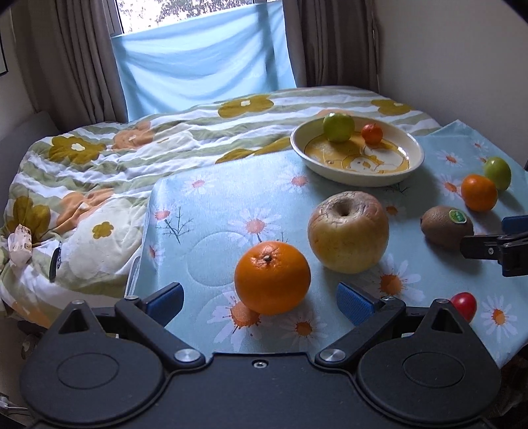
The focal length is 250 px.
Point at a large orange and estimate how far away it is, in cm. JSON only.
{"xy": [273, 278], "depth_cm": 17.3}
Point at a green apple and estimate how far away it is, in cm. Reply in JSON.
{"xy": [339, 127], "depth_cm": 34.4}
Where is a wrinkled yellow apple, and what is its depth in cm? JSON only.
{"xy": [348, 231], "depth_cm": 17.6}
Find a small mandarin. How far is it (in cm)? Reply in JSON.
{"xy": [372, 133], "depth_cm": 34.5}
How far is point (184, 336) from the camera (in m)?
0.191
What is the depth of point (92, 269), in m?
0.516
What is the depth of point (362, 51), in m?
1.160
